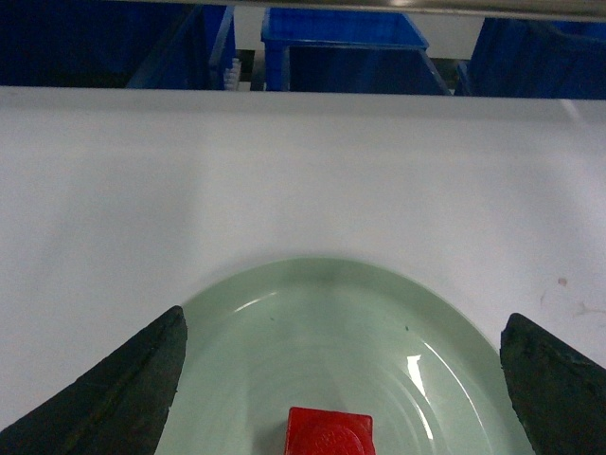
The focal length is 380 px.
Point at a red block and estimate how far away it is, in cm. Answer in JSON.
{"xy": [329, 434], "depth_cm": 11.7}
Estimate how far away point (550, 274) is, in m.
0.22
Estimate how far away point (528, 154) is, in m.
0.28
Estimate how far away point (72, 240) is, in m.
0.21
